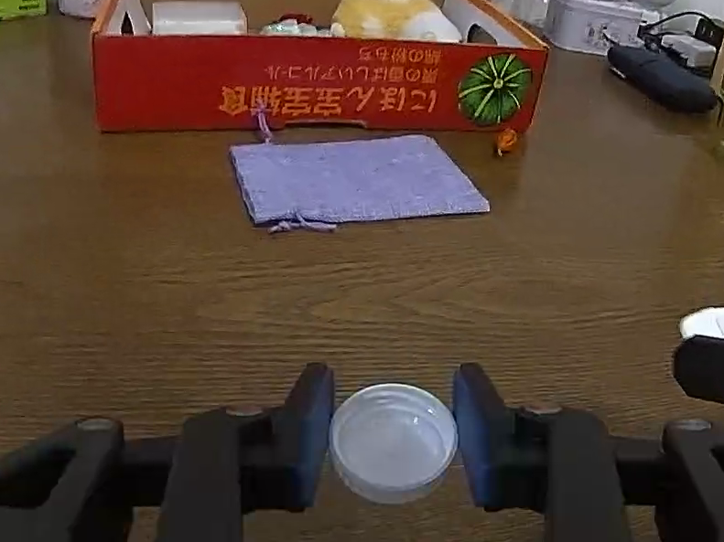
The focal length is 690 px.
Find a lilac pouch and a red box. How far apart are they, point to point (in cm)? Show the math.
Lilac pouch: pixel (322, 184), depth ≈ 40.1 cm
Red box: pixel (155, 80), depth ≈ 42.4 cm
Gap across the image ≈ 13.4 cm
Depth gap = 42.4 - 40.1 = 2.3 cm
Total distance = √(gap across the image² + depth gap²) = √(13.4² + 2.3²) = 13.6 cm
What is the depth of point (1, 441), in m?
0.218
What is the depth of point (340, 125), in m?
0.489
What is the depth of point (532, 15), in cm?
82.6
